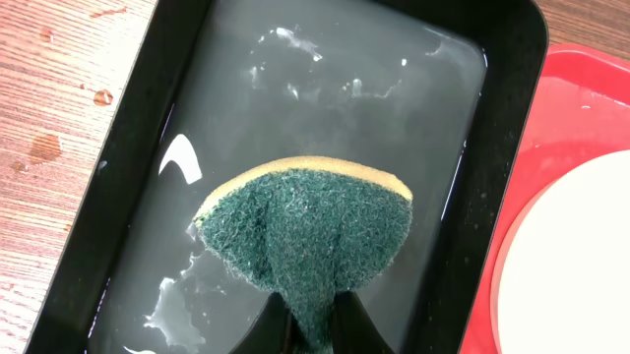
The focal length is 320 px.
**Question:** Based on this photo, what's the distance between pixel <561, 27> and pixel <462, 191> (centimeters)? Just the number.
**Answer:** 13.4

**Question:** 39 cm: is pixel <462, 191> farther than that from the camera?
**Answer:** Nope.

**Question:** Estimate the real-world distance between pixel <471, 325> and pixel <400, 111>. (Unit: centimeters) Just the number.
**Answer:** 13.9

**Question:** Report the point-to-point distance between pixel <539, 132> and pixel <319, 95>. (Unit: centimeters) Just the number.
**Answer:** 14.3

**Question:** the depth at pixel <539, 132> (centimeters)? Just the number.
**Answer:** 20.2

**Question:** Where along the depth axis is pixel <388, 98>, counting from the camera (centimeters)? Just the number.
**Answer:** 19.3

